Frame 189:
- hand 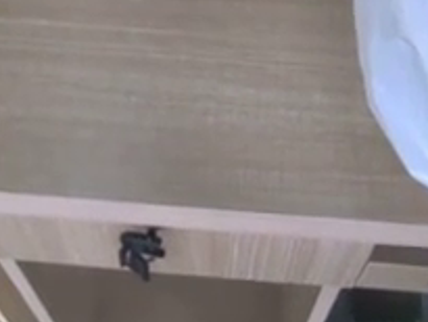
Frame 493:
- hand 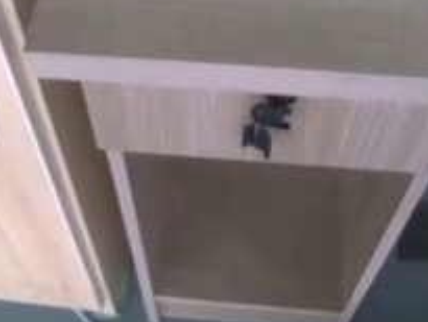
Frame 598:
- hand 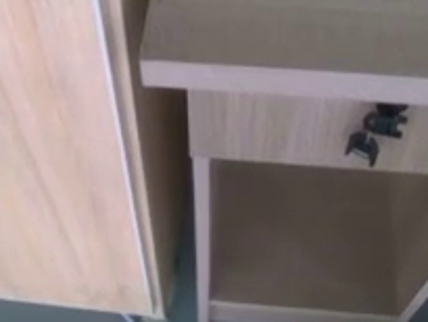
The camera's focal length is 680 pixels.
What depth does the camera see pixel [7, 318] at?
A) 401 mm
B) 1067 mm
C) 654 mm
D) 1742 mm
B
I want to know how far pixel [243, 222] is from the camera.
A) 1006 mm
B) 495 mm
A
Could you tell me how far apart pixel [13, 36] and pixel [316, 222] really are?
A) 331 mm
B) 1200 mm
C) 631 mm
C
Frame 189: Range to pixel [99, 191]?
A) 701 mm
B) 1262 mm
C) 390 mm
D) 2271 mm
C
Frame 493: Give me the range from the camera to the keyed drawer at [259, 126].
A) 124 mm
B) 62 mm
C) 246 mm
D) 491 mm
D
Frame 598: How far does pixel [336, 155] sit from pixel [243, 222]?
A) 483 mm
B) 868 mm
A
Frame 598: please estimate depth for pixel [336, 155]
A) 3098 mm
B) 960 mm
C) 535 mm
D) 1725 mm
C
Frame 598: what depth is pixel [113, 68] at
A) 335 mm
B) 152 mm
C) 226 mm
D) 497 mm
D
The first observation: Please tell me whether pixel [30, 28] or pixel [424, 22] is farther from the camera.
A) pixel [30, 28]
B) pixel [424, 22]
A
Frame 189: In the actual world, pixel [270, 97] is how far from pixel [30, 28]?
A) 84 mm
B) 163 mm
B
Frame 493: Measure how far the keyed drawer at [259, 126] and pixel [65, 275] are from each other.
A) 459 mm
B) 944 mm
A
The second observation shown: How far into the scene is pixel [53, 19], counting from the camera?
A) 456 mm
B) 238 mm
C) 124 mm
A
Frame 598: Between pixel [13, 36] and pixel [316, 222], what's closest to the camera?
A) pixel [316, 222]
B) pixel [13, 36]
B
